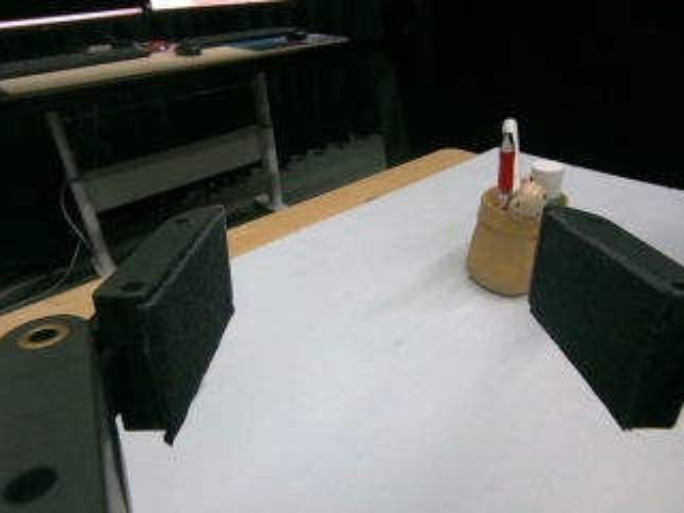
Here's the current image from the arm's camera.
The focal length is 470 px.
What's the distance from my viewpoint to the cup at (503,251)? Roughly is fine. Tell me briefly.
The cup at (503,251) lies at roughly 39 cm from the camera.
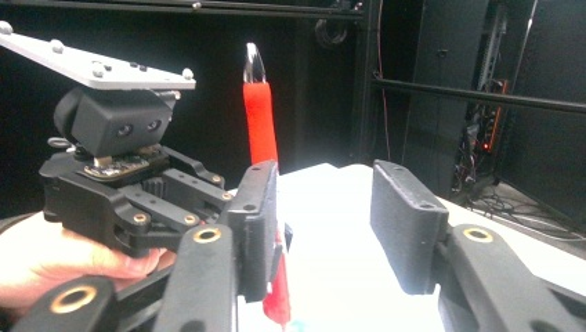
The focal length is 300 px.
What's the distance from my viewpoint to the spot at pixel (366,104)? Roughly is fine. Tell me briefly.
The spot at pixel (366,104) lies at roughly 147 cm from the camera.
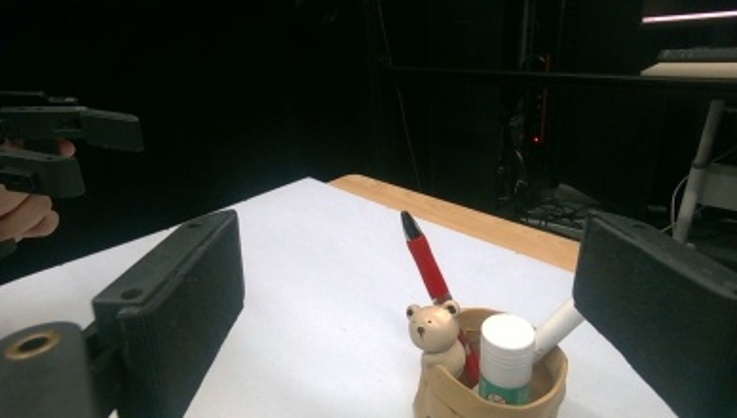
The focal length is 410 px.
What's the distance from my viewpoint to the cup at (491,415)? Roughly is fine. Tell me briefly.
The cup at (491,415) lies at roughly 21 cm from the camera.
